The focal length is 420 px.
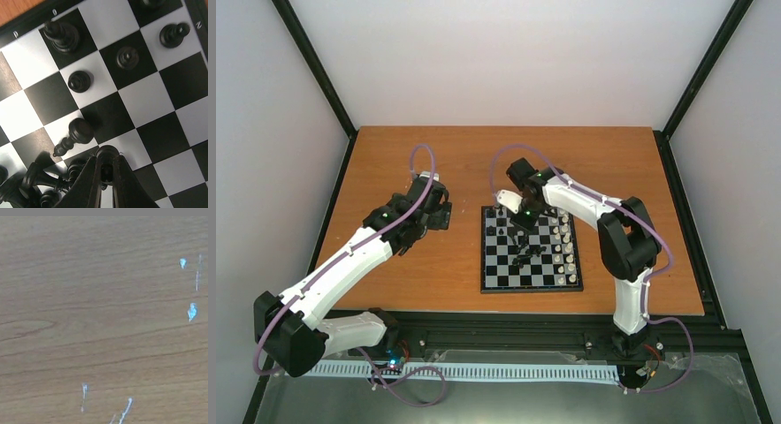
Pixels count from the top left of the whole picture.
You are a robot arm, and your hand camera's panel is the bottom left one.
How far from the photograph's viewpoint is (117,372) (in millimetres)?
295

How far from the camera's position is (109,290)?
1.039 feet

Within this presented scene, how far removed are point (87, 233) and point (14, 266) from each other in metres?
0.064

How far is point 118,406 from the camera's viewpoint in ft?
0.942

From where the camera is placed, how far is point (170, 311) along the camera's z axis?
30.8 centimetres

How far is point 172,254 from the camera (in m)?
0.323

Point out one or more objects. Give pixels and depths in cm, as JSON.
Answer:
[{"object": "wooden table", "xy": [17, 277], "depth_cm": 32.6}]

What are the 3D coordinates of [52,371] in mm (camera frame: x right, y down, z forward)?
(-37, 37, 298)

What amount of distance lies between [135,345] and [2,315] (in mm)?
103

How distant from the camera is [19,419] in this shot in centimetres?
28.7

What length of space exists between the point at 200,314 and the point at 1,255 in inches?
6.34

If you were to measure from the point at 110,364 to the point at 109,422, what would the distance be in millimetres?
40

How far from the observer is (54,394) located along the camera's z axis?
292 mm

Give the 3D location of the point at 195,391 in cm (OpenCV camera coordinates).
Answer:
(5.9, 4.7, 28.7)

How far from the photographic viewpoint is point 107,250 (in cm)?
32.8
